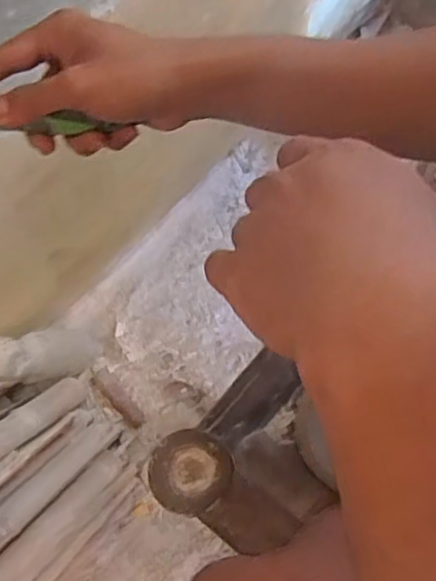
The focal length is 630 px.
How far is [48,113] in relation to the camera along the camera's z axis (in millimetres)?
382

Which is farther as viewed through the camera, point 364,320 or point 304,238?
point 304,238

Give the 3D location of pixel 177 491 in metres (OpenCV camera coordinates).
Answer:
(-0.030, 0.150, 0.454)

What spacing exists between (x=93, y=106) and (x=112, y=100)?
0.012 m

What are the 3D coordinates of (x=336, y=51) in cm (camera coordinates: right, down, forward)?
(7.0, -14.0, 38.2)

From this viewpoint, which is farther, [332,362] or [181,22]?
[181,22]

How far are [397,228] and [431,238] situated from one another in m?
0.010

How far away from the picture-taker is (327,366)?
0.172 meters

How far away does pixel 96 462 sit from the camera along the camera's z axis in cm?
81.8

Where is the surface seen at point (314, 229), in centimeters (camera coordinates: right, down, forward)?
(2.9, -1.8, 19.3)

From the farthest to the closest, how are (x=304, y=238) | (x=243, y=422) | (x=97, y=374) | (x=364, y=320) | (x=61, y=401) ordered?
(x=97, y=374) → (x=61, y=401) → (x=243, y=422) → (x=304, y=238) → (x=364, y=320)

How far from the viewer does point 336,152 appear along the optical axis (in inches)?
8.81

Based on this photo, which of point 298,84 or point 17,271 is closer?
point 298,84

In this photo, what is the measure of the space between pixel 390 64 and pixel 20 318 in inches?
23.37

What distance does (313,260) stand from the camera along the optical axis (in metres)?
0.184

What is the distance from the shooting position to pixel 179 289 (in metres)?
0.976

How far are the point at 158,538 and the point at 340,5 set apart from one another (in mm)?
806

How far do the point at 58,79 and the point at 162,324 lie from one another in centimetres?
61.3

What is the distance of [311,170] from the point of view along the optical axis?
0.722 ft

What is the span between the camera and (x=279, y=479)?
0.599 meters

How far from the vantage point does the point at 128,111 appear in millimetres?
384

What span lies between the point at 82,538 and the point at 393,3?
0.921 m

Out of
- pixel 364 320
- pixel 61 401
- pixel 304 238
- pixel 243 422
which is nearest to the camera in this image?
pixel 364 320
